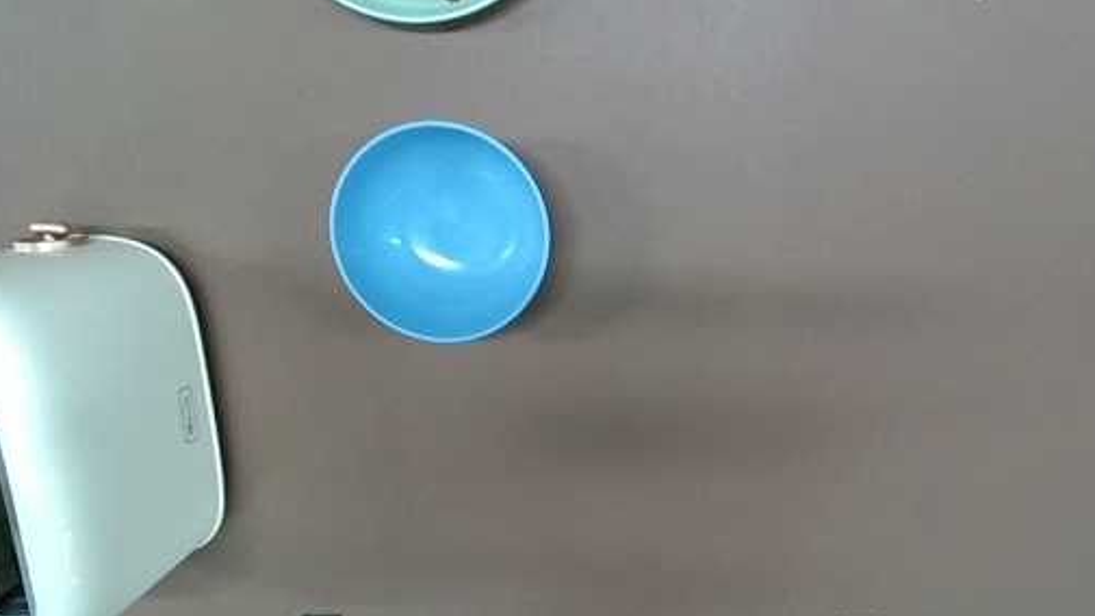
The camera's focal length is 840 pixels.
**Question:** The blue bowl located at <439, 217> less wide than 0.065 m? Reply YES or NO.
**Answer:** NO

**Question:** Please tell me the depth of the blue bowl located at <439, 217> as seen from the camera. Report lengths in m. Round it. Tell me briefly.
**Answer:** Somewhere near 0.55 m.

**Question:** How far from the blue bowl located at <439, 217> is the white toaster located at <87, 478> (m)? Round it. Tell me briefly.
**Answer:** 0.25 m

